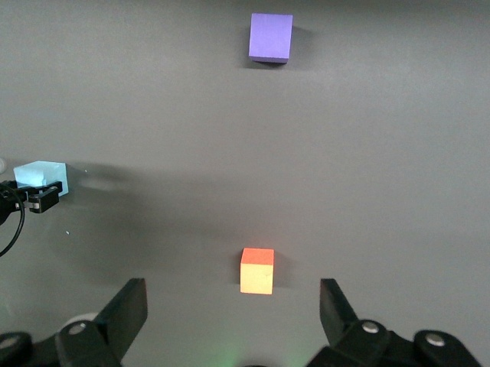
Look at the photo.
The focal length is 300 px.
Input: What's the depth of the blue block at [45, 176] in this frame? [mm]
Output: 541
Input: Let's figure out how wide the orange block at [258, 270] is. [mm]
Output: 63
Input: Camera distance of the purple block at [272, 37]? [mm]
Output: 434
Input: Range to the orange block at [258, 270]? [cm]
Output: 54
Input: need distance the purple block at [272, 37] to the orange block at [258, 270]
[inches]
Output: 15
